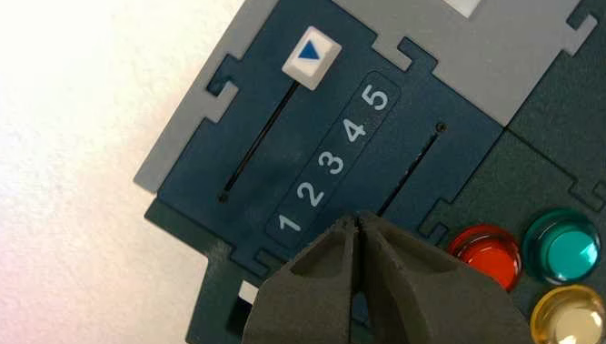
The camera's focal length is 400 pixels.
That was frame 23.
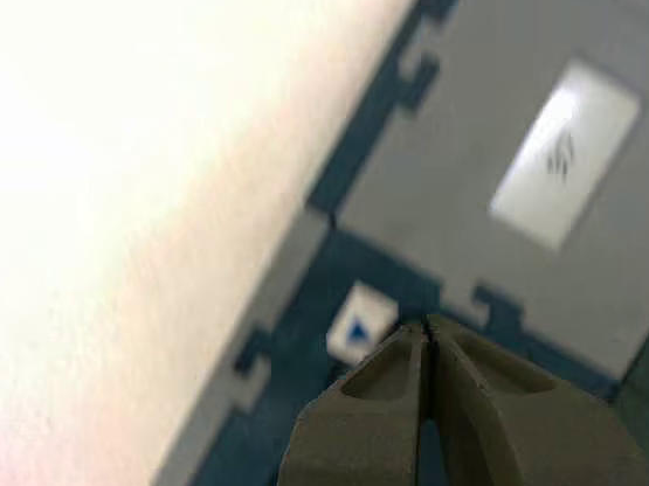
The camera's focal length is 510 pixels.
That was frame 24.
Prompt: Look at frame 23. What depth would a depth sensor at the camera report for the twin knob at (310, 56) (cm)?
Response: 14.3

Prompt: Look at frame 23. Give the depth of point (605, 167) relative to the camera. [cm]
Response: 14.8

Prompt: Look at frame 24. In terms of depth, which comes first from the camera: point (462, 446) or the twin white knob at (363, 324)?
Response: point (462, 446)

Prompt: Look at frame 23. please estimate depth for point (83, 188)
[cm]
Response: 15.7

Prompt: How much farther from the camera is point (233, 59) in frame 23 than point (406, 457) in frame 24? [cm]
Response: 7.4

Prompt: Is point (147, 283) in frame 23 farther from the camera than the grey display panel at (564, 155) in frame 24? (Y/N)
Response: Y

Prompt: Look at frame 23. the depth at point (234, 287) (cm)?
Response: 16.0

